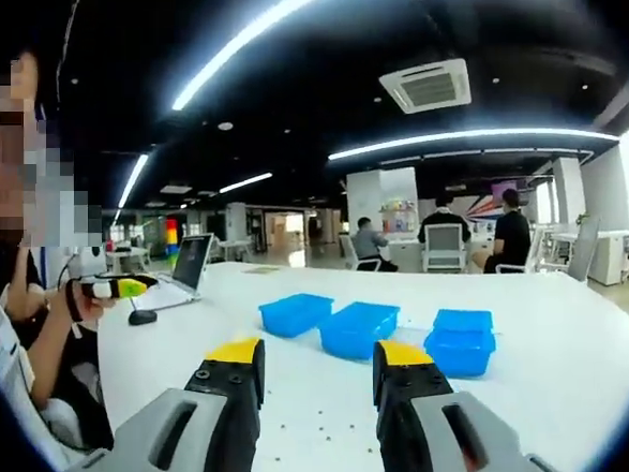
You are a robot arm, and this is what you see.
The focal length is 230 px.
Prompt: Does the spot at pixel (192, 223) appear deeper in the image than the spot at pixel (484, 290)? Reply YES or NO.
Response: YES

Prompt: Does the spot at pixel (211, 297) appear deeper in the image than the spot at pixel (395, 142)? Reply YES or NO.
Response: NO

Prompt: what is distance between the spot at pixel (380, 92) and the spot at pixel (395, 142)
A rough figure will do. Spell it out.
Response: One hundred forty-one centimetres

